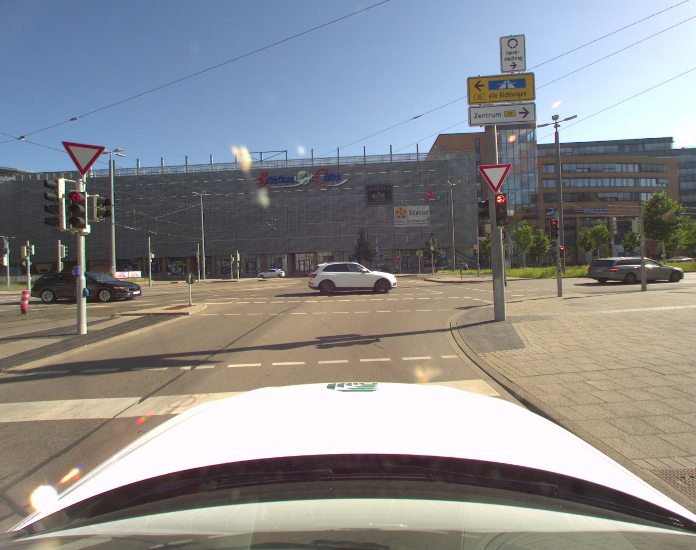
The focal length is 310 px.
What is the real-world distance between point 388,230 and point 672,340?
2274 inches

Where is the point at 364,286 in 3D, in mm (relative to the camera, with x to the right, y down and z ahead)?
(824, 554, 15785)

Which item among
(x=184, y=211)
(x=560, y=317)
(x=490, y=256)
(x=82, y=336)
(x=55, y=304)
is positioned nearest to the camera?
(x=82, y=336)

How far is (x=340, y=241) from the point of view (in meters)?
62.6

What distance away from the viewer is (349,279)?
1570 centimetres

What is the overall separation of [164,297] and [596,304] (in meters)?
18.9

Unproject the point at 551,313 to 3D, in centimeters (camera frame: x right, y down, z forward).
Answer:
(552, 102, 854)

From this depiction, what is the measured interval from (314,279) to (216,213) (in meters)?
56.2

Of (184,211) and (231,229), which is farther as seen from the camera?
(184,211)

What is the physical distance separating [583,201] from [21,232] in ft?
397

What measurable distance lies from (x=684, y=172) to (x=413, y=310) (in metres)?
101

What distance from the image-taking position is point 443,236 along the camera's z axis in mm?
61577

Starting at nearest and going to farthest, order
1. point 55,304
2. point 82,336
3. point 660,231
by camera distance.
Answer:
point 82,336 → point 55,304 → point 660,231

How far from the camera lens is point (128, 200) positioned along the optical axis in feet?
212

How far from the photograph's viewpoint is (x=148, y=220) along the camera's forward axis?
6499 centimetres

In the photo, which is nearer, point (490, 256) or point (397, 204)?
point (397, 204)

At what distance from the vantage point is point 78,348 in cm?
598

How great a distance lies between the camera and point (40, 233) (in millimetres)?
66997

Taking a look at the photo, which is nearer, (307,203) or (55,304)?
(55,304)

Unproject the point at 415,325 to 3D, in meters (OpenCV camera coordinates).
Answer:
(1.69, 1.25, 7.89)

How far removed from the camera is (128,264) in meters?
65.7

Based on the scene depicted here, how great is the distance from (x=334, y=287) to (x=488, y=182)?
923 centimetres

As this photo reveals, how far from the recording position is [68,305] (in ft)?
44.9
